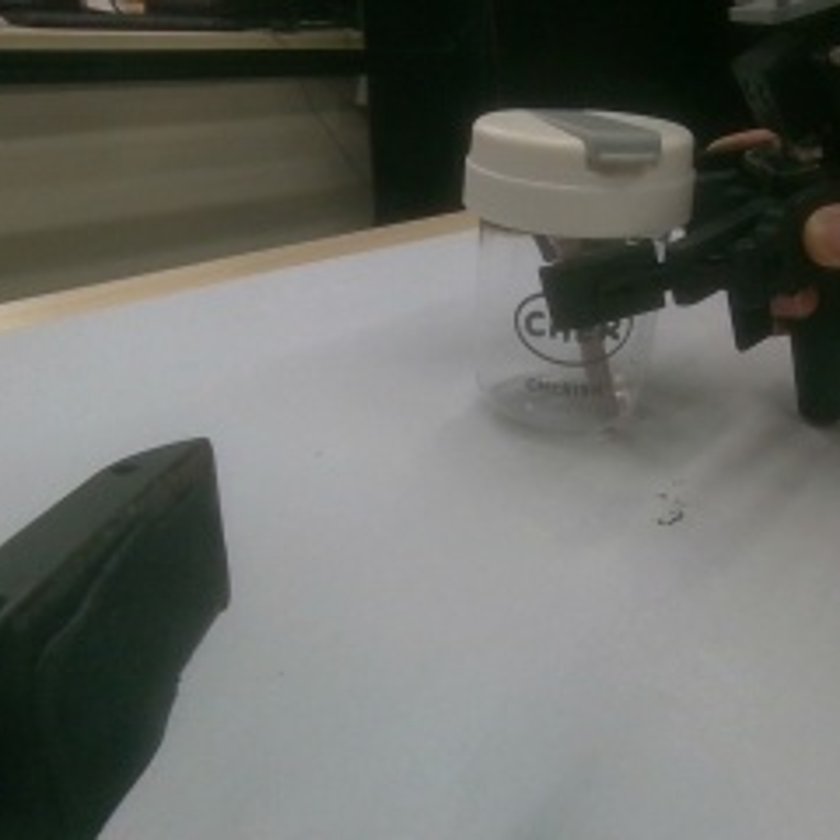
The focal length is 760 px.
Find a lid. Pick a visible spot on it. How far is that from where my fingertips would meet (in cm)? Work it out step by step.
Where the fingertips would meet: at (558, 471), depth: about 11.4 cm
Lid: at (579, 173), depth: about 24.2 cm
Ahead = object depth - fingertip depth = 24.2 - 11.4 = 12.8 cm
Right of the fingertips: about 1.8 cm
Down from the fingertips: about -8.7 cm
Distance = sqrt(ahead^2 + right^2 + down^2) = sqrt(12.8^2 + 1.8^2 + (-8.7)^2) = 15.6 cm
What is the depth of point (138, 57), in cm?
129.2
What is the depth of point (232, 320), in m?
0.394
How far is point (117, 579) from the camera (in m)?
0.068
